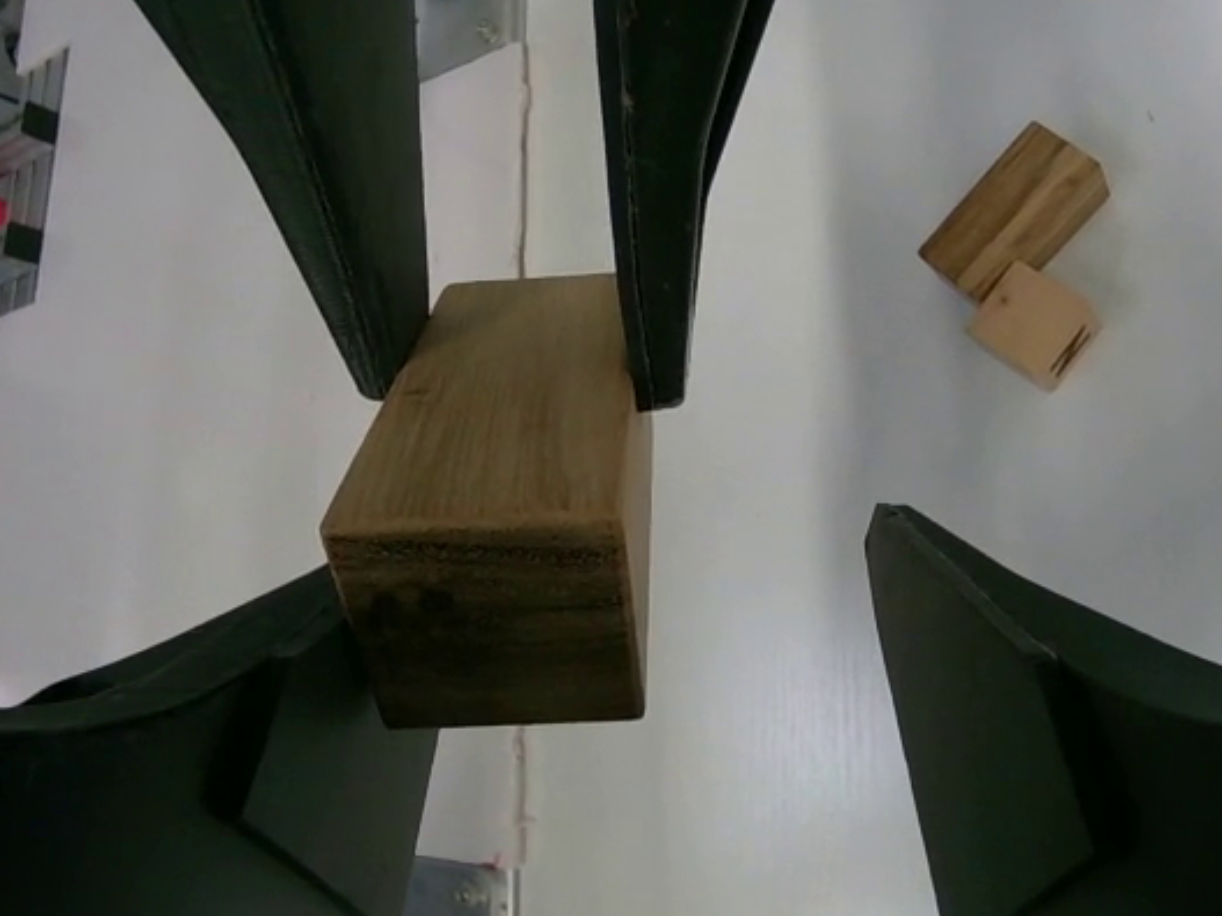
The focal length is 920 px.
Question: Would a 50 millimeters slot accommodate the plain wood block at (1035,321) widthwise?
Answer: yes

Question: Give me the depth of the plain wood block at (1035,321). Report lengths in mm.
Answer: roughly 300 millimeters

